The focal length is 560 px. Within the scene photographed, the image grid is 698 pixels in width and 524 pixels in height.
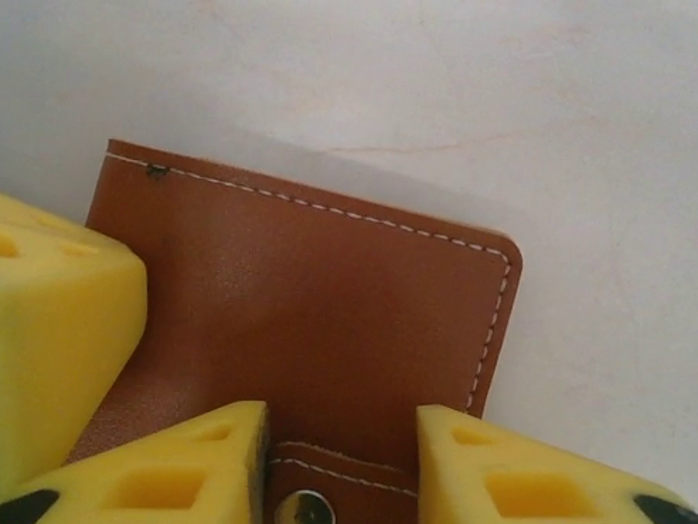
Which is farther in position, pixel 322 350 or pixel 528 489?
pixel 322 350

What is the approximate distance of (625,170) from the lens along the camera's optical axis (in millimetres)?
107

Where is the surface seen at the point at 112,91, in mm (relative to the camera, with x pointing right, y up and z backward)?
(-46, 33, -105)

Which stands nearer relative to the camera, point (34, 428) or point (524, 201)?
point (34, 428)

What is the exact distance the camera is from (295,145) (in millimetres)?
106

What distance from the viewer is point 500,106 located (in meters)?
0.107

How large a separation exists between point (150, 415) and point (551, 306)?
76 millimetres

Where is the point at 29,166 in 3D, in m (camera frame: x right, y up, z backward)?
(-0.062, 0.018, -0.105)

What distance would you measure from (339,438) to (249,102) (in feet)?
0.209

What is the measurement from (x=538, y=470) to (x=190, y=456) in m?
0.045

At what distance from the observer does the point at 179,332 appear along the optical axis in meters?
0.095

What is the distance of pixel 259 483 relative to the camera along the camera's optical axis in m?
0.085

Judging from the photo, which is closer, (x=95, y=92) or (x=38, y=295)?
(x=38, y=295)

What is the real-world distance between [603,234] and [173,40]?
91 mm

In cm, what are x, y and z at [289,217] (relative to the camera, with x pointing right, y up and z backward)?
(-1.0, 0.7, -9.2)

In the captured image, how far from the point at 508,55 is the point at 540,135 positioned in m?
0.017

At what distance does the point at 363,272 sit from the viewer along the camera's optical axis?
3.65 inches

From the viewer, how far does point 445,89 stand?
0.349 feet

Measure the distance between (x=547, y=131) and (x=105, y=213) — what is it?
8.3 cm

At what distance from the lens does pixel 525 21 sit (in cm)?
10.6

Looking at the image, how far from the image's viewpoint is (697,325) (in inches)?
4.23
